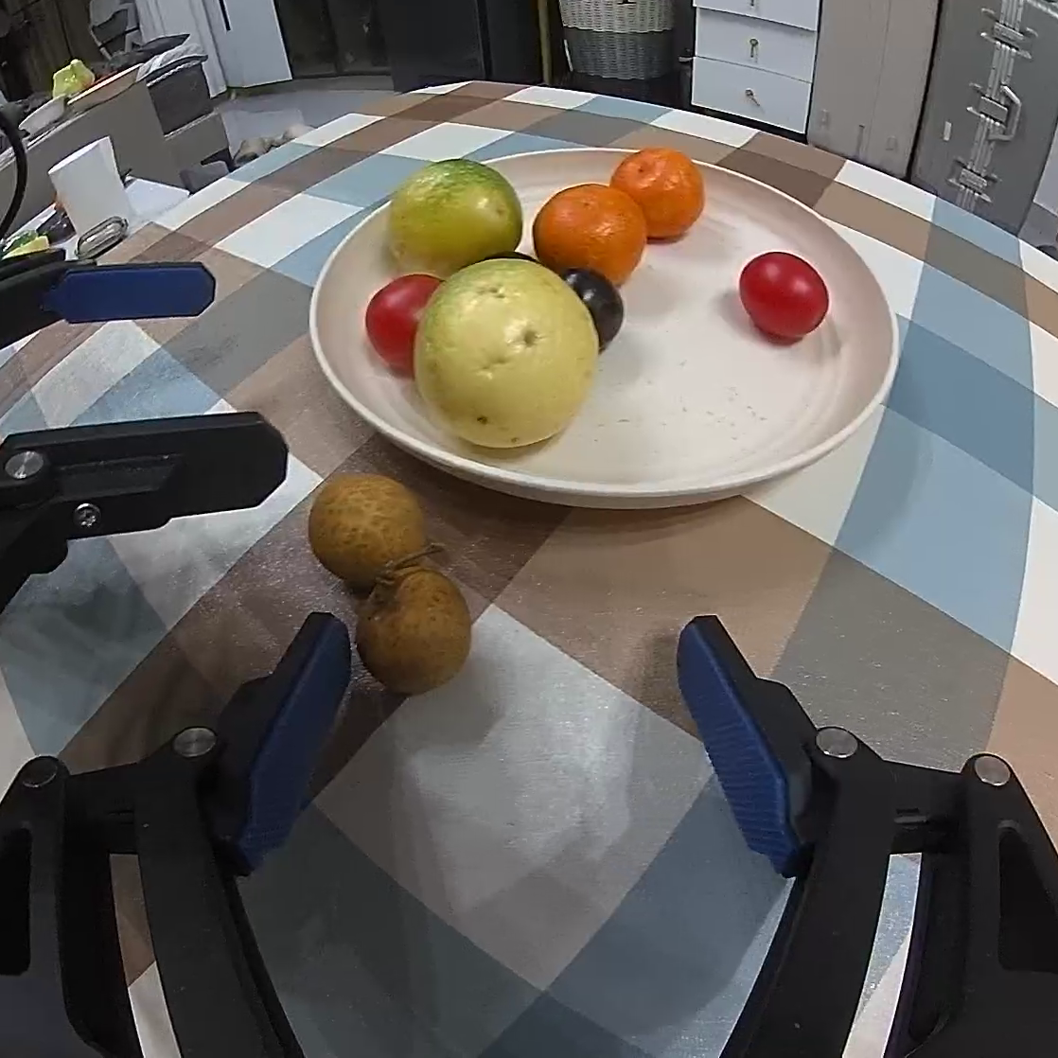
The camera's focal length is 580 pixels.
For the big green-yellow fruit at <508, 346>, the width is 5 cm.
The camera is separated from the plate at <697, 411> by 17 cm.
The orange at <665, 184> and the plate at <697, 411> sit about 11 cm from each other.
